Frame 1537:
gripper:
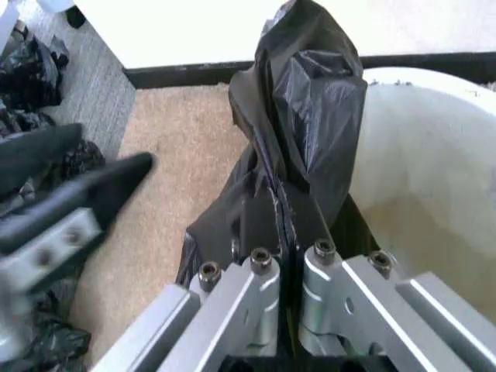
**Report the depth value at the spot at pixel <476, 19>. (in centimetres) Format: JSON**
{"result_cm": 36.7}

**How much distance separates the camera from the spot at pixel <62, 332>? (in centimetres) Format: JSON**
{"result_cm": 46.2}

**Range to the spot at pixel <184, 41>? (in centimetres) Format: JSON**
{"result_cm": 54.7}

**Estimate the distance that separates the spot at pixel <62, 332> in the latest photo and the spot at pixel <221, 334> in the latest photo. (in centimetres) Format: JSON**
{"result_cm": 55.1}

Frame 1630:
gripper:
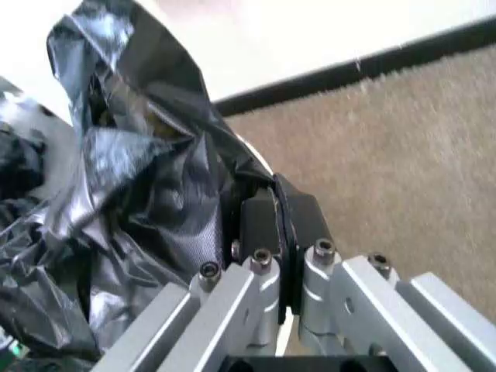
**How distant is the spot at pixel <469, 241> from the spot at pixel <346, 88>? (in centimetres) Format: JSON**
{"result_cm": 31.6}

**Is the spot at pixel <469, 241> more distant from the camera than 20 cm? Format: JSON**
{"result": true}

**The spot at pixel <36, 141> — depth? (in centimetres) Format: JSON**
{"result_cm": 91.3}

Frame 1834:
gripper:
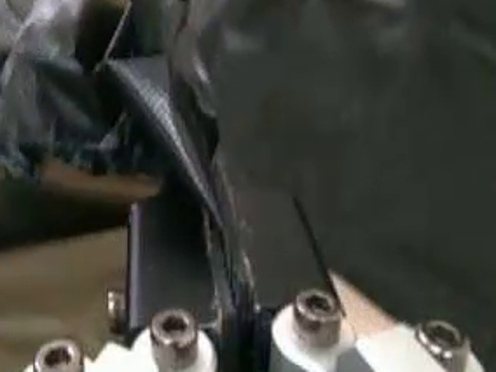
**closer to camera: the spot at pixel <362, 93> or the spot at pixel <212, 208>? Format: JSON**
{"result": "spot at pixel <212, 208>"}

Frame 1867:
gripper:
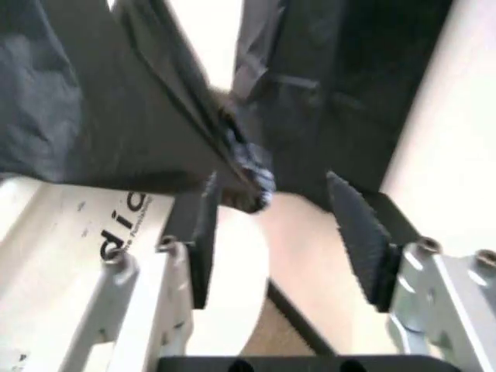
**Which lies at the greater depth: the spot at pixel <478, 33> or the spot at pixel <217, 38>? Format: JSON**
{"result": "spot at pixel <217, 38>"}

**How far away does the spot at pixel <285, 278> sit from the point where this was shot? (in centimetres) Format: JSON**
{"result_cm": 61.9}

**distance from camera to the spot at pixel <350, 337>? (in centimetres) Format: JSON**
{"result_cm": 50.3}

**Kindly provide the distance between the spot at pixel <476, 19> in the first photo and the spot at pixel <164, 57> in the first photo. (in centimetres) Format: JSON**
{"result_cm": 58.6}

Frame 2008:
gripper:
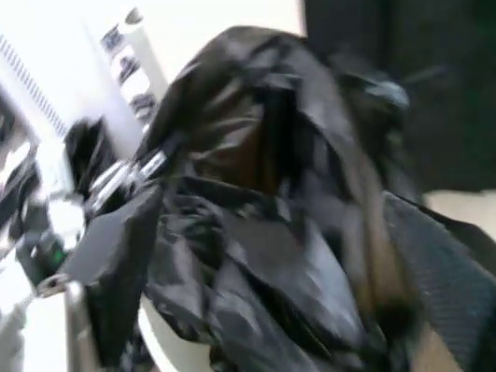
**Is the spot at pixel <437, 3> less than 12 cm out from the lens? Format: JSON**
{"result": false}

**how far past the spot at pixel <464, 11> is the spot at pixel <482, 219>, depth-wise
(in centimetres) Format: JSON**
{"result_cm": 16.1}

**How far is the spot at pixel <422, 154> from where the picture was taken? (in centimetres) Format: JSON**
{"result_cm": 39.2}

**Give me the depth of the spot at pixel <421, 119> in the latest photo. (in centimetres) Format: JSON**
{"result_cm": 37.0}

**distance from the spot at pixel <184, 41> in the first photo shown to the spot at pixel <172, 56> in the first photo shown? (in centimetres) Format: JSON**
{"result_cm": 5.7}

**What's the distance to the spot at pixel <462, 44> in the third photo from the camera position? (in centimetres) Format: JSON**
{"result_cm": 29.6}

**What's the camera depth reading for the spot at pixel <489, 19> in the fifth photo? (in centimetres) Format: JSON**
{"result_cm": 30.6}

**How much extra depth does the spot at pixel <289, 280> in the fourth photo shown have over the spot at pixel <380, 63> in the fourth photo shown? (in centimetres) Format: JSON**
{"result_cm": 32.2}

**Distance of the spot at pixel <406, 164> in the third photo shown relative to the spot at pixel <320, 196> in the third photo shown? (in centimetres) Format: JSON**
{"result_cm": 4.8}

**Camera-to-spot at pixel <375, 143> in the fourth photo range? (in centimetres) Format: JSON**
{"result_cm": 32.0}

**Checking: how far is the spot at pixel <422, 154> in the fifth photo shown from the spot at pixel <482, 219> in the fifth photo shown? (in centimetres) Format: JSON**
{"result_cm": 17.1}

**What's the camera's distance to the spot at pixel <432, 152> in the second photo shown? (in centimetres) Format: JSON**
{"result_cm": 46.8}

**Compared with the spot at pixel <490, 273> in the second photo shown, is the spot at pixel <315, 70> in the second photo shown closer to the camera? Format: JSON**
{"result": false}

